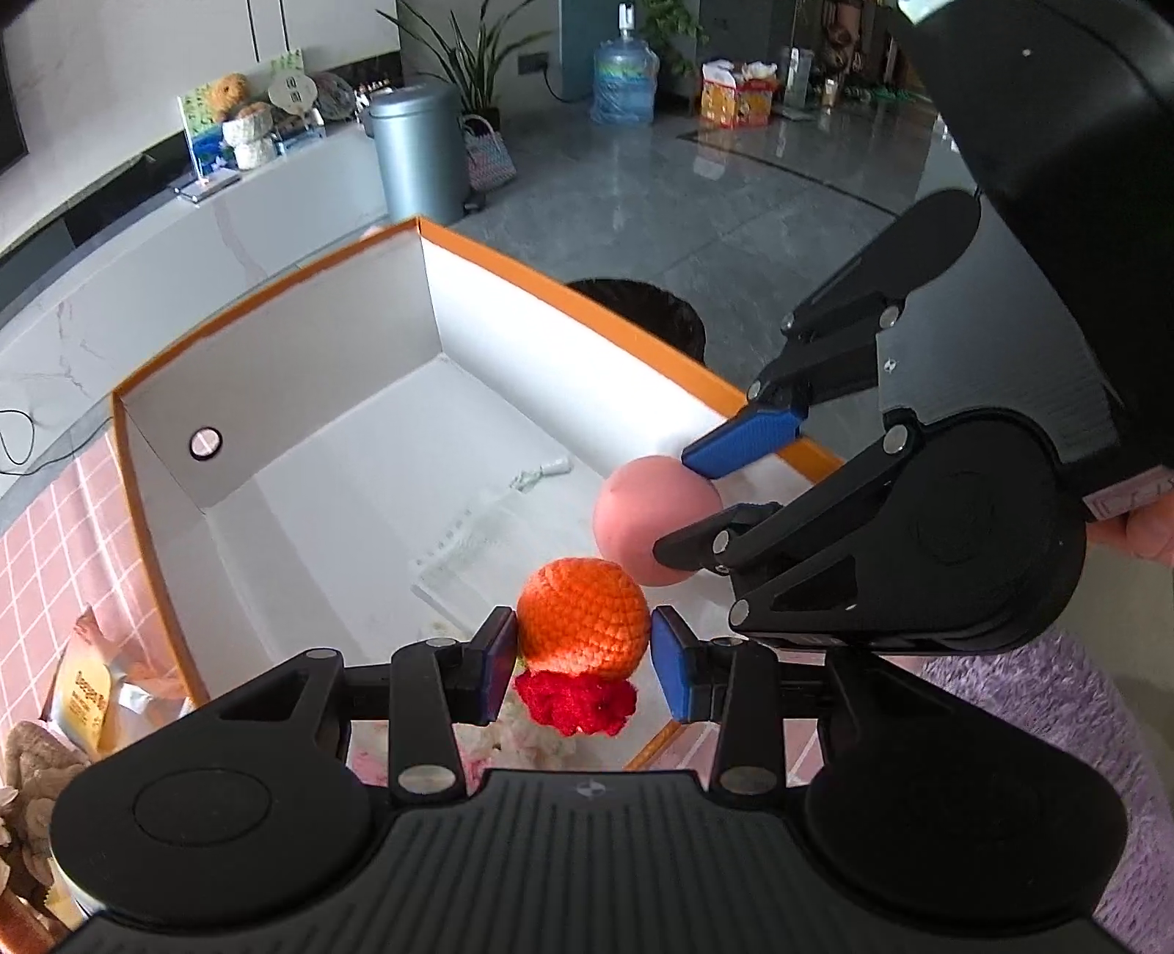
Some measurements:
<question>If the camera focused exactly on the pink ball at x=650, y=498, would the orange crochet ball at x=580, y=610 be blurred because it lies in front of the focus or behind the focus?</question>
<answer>In front of the focus.</answer>
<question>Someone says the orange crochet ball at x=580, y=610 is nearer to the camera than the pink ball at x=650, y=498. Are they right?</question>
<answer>Yes.</answer>
